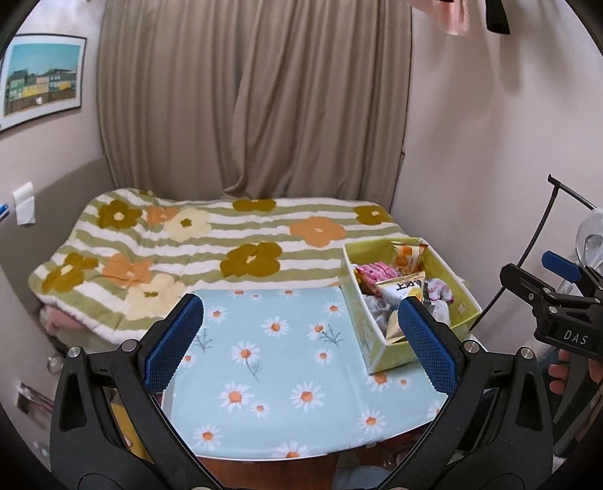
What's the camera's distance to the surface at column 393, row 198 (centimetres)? 164.0
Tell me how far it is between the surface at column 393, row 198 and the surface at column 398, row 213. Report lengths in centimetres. 13.8
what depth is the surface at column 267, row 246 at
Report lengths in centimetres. 106.9
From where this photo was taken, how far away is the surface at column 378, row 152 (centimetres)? 151.7
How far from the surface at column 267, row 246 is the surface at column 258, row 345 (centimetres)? 65.2
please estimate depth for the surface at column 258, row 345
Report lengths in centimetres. 44.4
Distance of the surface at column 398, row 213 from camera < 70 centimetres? no
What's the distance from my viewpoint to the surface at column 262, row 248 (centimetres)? 105.4
